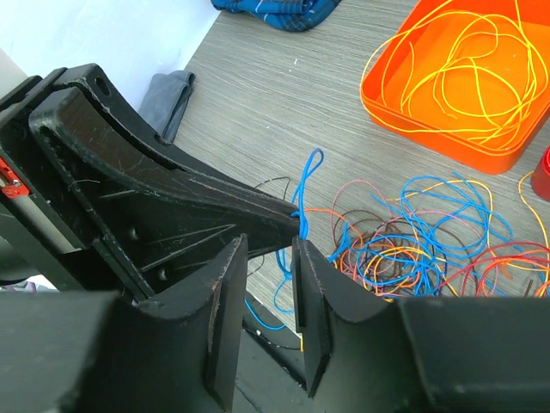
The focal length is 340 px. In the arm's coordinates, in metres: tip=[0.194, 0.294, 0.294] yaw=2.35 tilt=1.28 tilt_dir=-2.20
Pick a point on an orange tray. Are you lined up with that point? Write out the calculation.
Orange tray: at (432, 40)
Going straight down, the gripper lands at: (389, 301)
Error right in the picture ≈ 0.096 m
Error up in the picture ≈ 0.323 m
Picture right, in the arm's axes = (cos(yaw), sin(yaw)) = (cos(2.35), sin(2.35)) = (-0.703, 0.711)
Picture up, in the arm's axes = (-sin(yaw), cos(yaw)) = (-0.711, -0.703)
Move = error right · picture right + error up · picture up = 0.096 · (-0.703, 0.711) + 0.323 · (-0.711, -0.703) = (-0.297, -0.159) m
Target = tip + move = (0.194, 0.294) + (-0.297, -0.159) = (-0.103, 0.135) m
Length of the move = √((-0.297)² + (-0.159)²) = 0.337 m
Lined up (within 0.02 m)? 0.337 ≥ 0.02, so no
